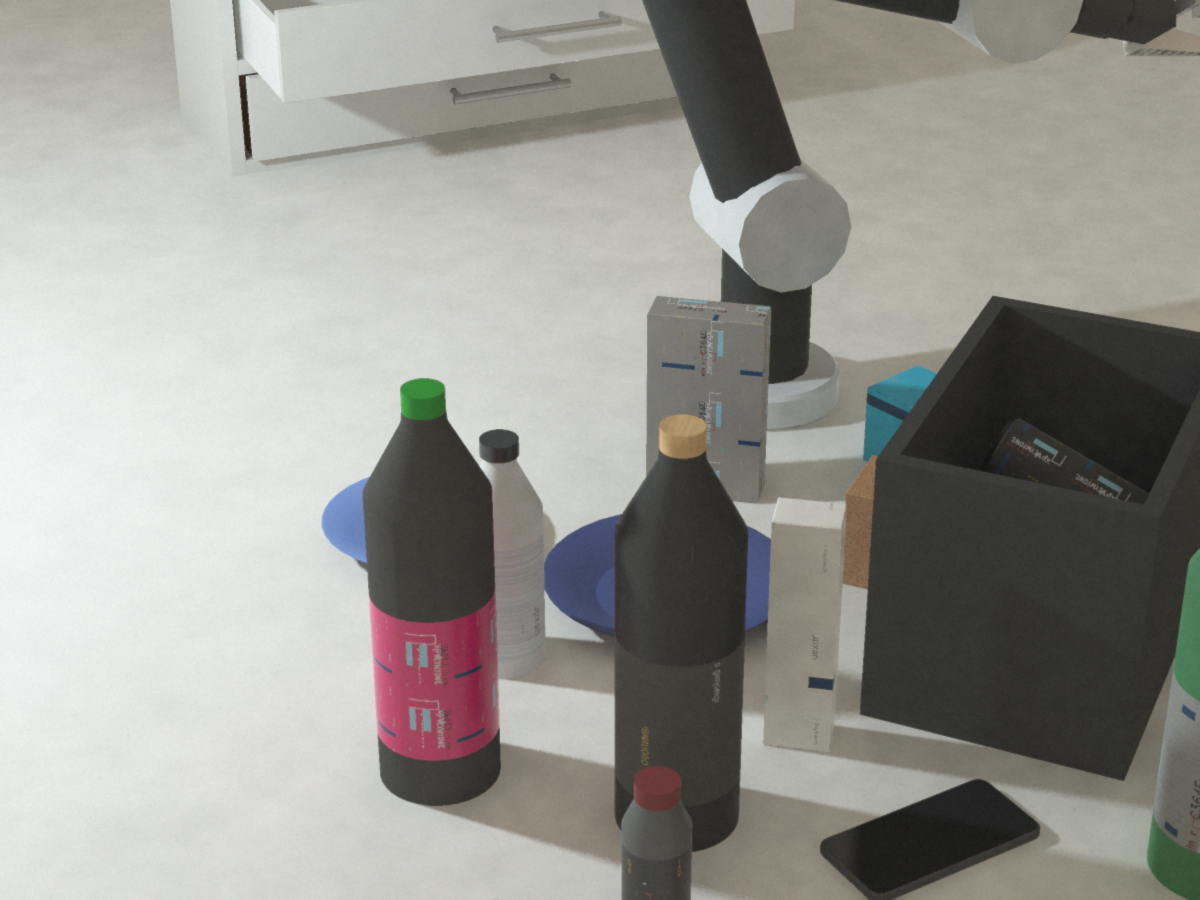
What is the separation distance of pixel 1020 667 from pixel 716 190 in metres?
0.596

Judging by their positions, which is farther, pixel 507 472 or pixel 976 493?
pixel 507 472

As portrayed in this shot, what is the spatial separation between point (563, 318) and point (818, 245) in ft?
1.212

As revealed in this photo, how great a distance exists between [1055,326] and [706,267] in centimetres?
66.8

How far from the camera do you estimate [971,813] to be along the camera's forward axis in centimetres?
157.0

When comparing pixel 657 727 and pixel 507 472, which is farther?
pixel 507 472

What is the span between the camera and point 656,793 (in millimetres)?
1418

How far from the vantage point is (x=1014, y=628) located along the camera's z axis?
159.6cm

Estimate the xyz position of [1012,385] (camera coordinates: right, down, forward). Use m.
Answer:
(0.337, -0.053, 1.834)

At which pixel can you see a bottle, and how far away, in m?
(432, 608), 1.512 m

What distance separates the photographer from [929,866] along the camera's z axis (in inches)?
59.82

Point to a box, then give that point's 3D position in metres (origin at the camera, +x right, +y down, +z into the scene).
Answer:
(712, 383), at (0.096, -0.057, 1.917)

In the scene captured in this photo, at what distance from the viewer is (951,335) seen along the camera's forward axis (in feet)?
7.409

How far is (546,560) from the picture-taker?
1.842m

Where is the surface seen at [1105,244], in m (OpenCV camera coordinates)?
(0.554, -0.225, 2.456)

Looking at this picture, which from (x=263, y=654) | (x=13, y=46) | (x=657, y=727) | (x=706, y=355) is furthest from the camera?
(x=13, y=46)

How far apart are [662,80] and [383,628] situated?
141.0cm

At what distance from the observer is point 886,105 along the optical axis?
9.326ft

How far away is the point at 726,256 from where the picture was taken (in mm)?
2055
